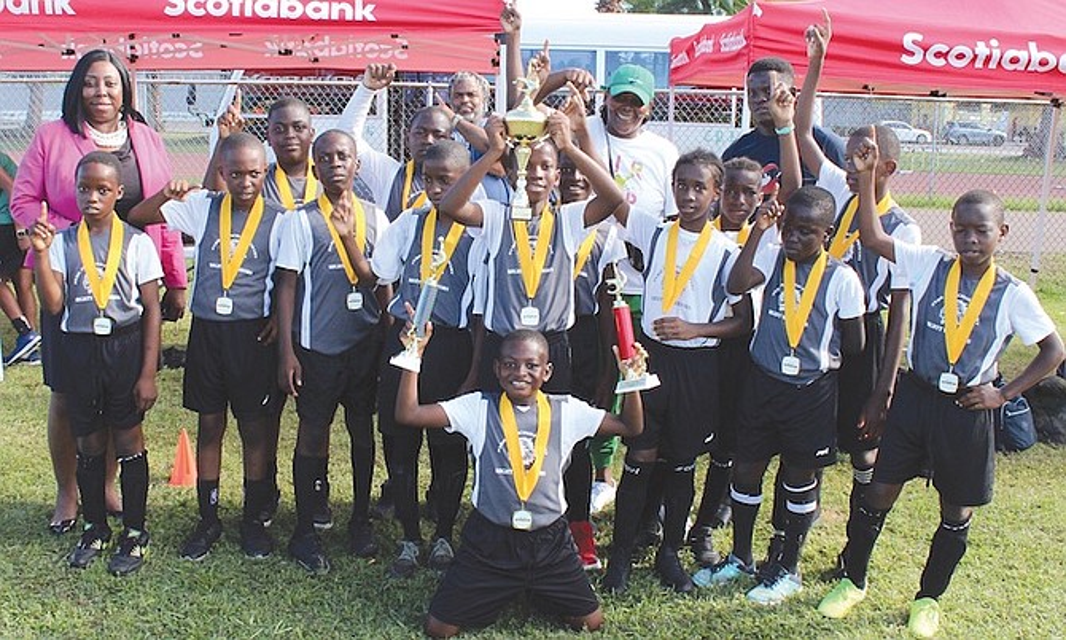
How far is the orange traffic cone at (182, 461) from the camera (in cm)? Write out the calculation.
Edges: (185, 429), (172, 487)
True size ≈ 31.2 cm
Apparent size = sqrt((185 - 172)^2 + (487 - 429)^2) = 59 px
Focal length ≈ 980 px
Distance = focal length * true size / apparent size = 980 * 31.2 / 59 = 518.2 cm
